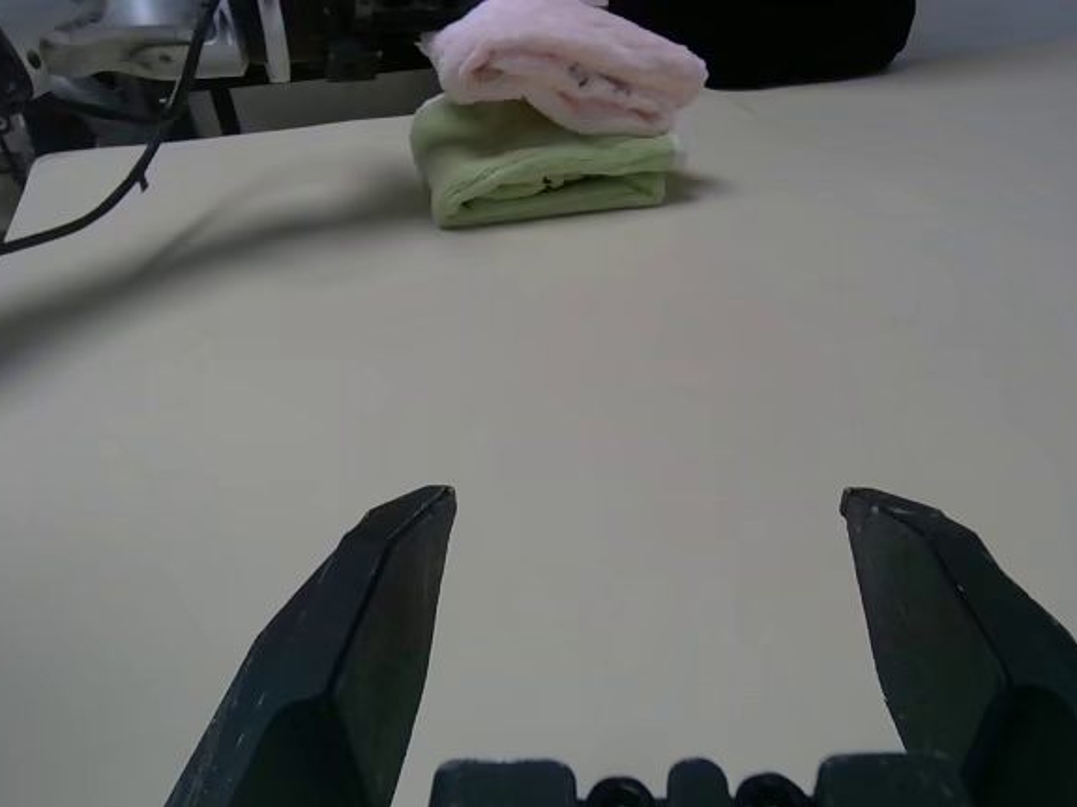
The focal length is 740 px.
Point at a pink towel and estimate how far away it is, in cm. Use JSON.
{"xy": [592, 70], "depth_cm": 46.7}
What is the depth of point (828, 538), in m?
0.266
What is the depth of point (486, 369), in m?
0.342
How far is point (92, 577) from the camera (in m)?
0.244
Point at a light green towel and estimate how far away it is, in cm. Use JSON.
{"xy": [493, 160], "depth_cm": 48.2}
